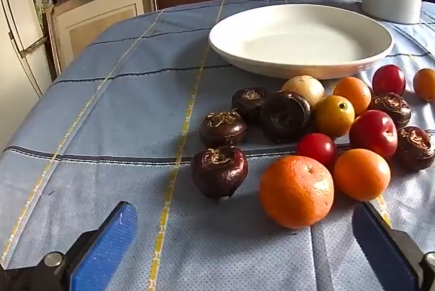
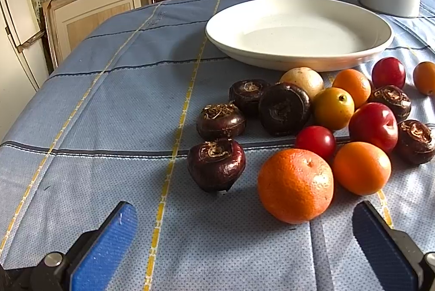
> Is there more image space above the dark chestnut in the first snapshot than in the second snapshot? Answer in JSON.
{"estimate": "yes"}
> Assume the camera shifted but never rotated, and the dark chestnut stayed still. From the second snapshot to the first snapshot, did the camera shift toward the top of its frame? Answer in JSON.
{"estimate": "yes"}
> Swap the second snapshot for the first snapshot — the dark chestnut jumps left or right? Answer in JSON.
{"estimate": "left"}
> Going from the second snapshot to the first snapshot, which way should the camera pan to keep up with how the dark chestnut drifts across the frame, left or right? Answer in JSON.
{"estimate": "left"}
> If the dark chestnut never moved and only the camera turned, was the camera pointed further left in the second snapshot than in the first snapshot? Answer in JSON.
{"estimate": "yes"}
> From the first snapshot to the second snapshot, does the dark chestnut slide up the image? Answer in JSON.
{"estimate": "yes"}
